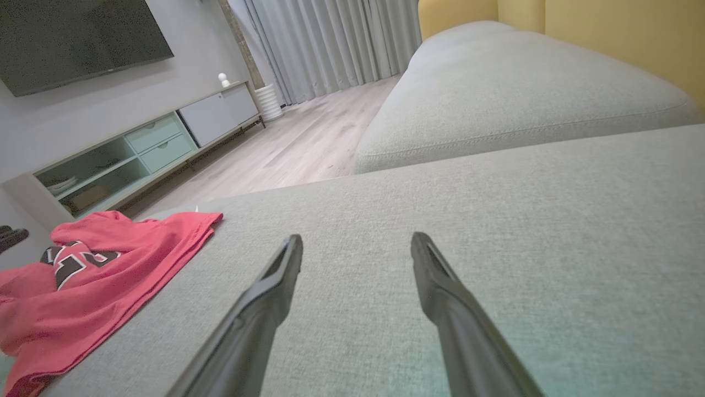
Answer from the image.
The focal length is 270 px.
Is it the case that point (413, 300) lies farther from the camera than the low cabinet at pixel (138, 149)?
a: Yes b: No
b

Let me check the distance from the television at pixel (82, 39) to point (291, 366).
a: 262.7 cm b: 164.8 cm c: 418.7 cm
a

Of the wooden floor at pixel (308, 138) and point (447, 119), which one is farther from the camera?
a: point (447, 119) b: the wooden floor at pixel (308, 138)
b

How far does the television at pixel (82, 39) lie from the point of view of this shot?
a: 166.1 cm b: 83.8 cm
a

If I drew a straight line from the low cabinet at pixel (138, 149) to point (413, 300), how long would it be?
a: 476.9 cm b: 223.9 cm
b

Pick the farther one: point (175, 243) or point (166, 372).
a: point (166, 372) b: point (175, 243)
b

